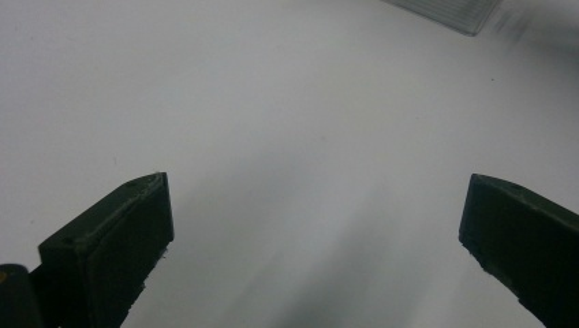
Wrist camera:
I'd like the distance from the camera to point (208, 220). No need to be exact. approximately 6 inches
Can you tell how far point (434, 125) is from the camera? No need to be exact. approximately 8 inches
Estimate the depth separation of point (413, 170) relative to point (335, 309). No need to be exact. approximately 2 inches
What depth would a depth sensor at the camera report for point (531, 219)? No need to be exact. approximately 3 inches
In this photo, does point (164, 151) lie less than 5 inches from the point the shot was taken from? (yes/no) no
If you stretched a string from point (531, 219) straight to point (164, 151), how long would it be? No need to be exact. approximately 7 inches
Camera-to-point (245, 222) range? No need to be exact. approximately 6 inches
